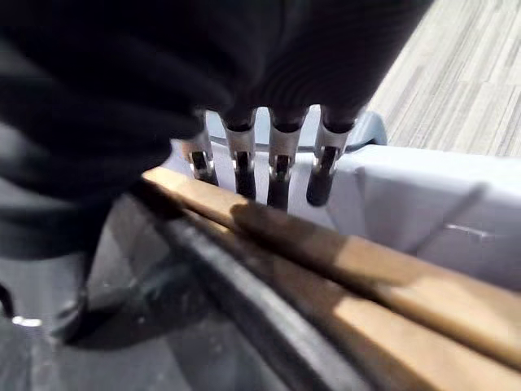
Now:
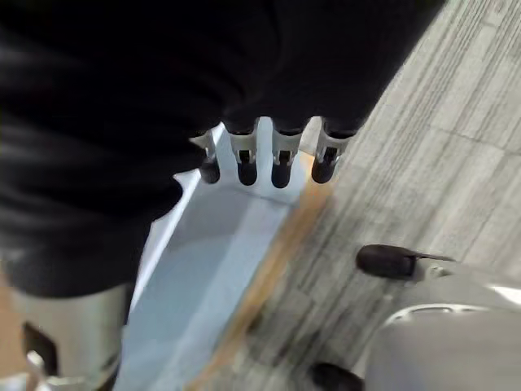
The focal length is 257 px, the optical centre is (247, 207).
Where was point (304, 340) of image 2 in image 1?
out of view
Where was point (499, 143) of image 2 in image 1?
out of view
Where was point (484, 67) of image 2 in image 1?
out of view
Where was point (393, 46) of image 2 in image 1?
on the gripper
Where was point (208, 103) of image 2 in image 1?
on the gripper
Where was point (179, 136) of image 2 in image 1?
on the gripper
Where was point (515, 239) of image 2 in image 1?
out of view
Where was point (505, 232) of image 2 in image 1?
out of view
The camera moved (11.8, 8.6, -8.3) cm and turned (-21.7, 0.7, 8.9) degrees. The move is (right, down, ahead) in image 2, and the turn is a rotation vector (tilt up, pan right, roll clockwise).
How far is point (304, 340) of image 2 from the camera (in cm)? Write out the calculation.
In image 1: out of view, so can't triangulate
Depth by eye ≈ 60.9 cm
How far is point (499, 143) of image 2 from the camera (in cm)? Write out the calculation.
In image 1: out of view, so can't triangulate
Depth by eye ≈ 50.4 cm
